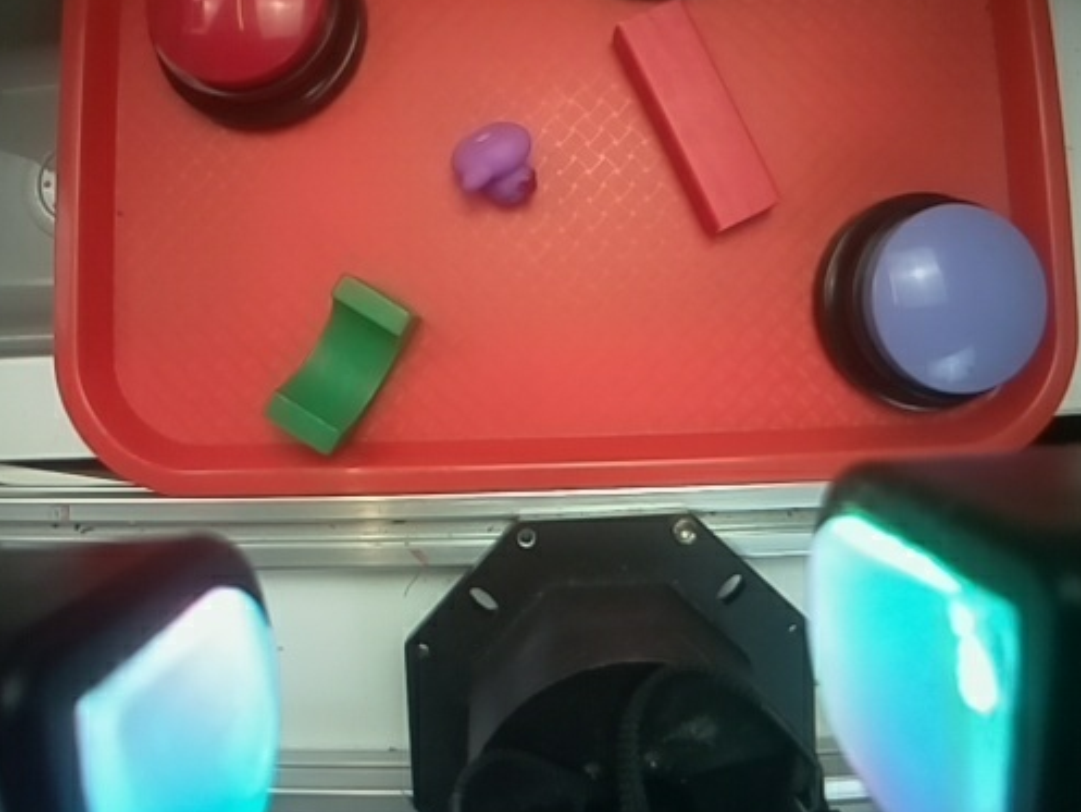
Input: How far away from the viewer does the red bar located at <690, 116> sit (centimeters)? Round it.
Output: ~28 centimeters
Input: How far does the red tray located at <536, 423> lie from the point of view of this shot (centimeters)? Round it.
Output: ~29 centimeters
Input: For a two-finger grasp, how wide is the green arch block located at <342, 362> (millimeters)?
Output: ~29 millimeters
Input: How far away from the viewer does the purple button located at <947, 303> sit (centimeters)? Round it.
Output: ~26 centimeters
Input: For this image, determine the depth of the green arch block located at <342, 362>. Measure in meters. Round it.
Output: ~0.27 meters
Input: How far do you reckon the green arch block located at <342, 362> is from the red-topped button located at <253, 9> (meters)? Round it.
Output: ~0.14 meters
